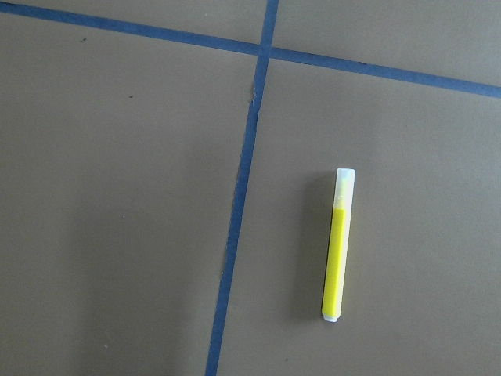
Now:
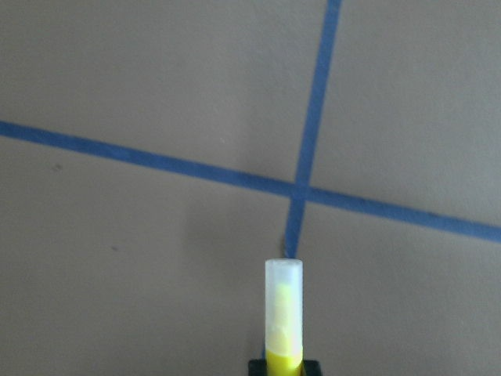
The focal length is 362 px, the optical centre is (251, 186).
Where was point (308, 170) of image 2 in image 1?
[270, 34]
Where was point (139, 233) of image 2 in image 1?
[149, 86]
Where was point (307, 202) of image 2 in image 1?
[270, 58]
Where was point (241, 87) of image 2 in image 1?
out of view
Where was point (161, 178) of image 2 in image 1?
[162, 45]
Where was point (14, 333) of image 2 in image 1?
[67, 158]
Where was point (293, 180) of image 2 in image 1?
[259, 42]
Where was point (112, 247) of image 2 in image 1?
[131, 96]
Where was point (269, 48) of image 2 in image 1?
out of view
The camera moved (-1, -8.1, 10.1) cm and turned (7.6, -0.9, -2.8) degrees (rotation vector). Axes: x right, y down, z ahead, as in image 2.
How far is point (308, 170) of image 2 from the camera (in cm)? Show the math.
Match in image 1: (270, 34)
Lens distortion: small
With the camera's turn undone = (270, 34) rotated by (-7.6, 0.9, 2.8) degrees = (281, 89)
Disparity in y = 89 − 170 = -81 px
Pixels from centre = 89 − 186 = -97 px
Depth = (focal length × move down − pixels from centre × move ahead) ÷ disparity = (362 × (-8.1) − (-97) × 10.1) ÷ (-81) = (-2932.2 − (-979.7)) ÷ (-81) = -1952.5 ÷ (-81) = 24.1 cm
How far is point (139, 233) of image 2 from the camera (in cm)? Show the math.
Match in image 1: (149, 86)
Lens distortion: small
With the camera's turn undone = (149, 86) rotated by (-7.6, 0.9, 2.8) degrees = (162, 132)
Disparity in y = 132 − 233 = -101 px
Pixels from centre = 132 − 186 = -54 px
Depth = (focal length × move down − pixels from centre × move ahead) ÷ disparity = (362 × (-8.1) − (-54) × 10.1) ÷ (-101) = (-2932.2 − (-545.4)) ÷ (-101) = -2386.8 ÷ (-101) = 23.6 cm
